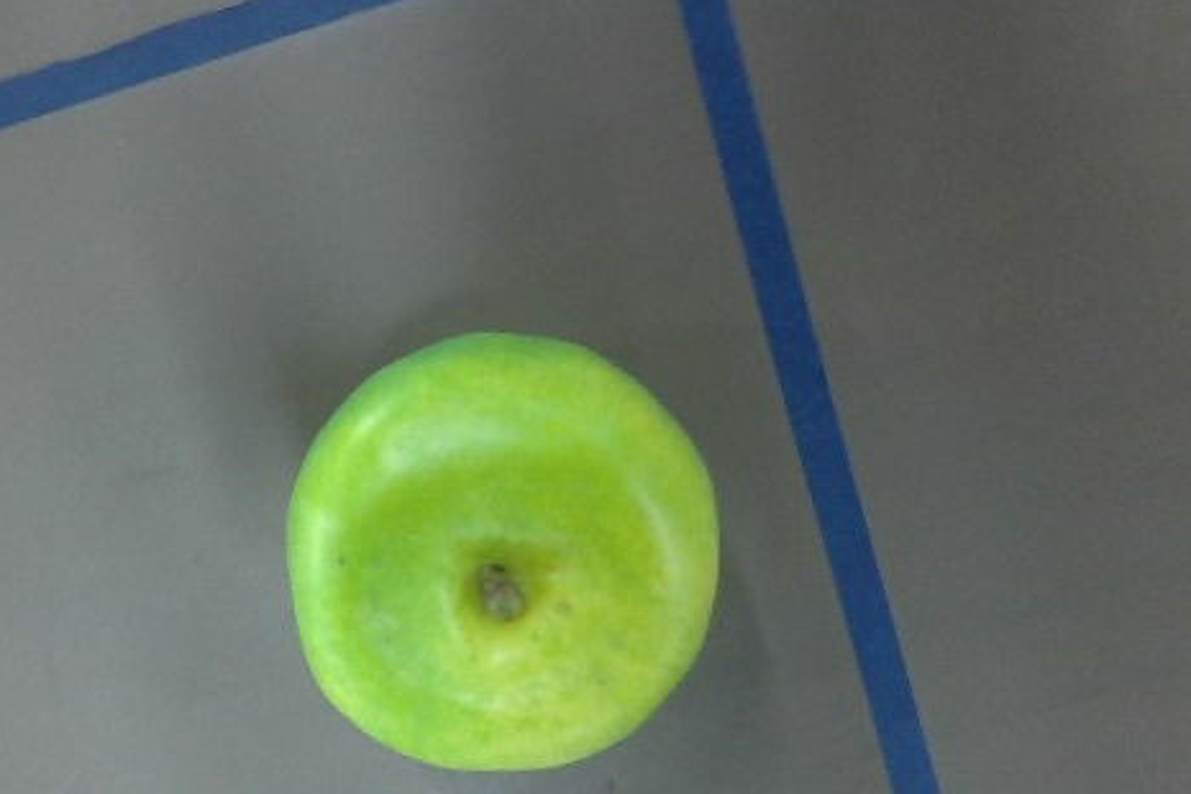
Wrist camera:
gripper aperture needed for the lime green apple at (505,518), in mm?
Around 73 millimetres, I'd say.
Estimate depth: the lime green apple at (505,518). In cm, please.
Looks like 19.7 centimetres.
